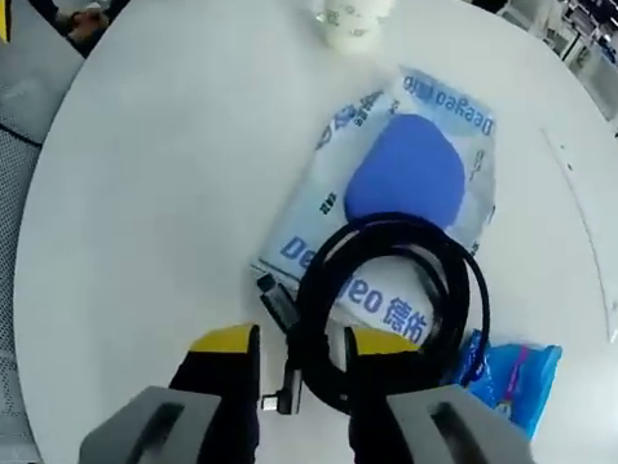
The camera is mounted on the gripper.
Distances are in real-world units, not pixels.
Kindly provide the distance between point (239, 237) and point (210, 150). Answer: Roughly 7 centimetres.
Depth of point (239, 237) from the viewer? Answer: Estimated at 15 centimetres.
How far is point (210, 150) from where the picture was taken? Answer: Approximately 17 centimetres.
